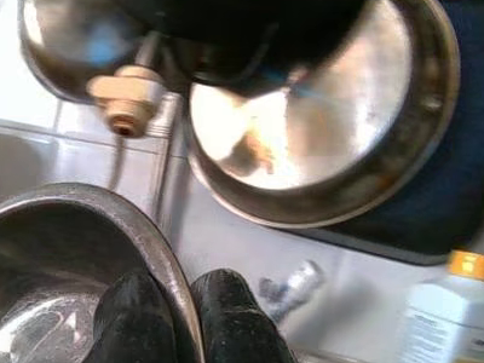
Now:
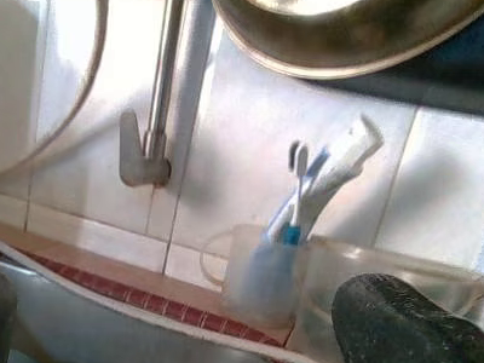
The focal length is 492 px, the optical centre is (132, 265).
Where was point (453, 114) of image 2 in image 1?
[367, 255]
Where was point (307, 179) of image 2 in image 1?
[276, 304]
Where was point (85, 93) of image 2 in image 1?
hidden
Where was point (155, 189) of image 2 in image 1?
hidden
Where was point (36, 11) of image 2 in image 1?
[40, 151]
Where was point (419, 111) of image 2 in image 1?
[344, 252]
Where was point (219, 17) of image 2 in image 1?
[197, 174]
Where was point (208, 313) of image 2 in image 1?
out of view
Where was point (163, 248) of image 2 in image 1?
hidden
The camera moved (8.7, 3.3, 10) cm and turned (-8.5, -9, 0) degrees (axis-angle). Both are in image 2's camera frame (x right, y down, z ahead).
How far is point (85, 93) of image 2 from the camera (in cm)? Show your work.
In image 1: hidden, so can't triangulate
Depth ≈ 47.4 cm
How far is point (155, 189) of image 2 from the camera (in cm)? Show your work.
In image 1: hidden, so can't triangulate
Depth ≈ 50.9 cm
